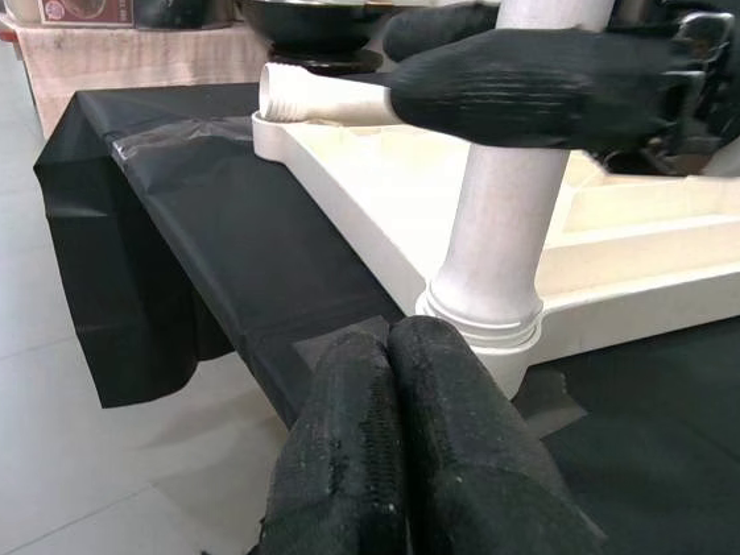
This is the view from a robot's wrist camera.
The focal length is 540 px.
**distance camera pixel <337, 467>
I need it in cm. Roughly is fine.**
I'd estimate 6 centimetres.

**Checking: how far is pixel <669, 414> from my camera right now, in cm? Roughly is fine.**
I'd estimate 26 centimetres.

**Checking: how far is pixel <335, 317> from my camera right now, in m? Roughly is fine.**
I'd say 0.30 metres.

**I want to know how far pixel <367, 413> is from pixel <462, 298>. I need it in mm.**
The distance is about 153 millimetres.

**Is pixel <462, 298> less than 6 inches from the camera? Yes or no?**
no

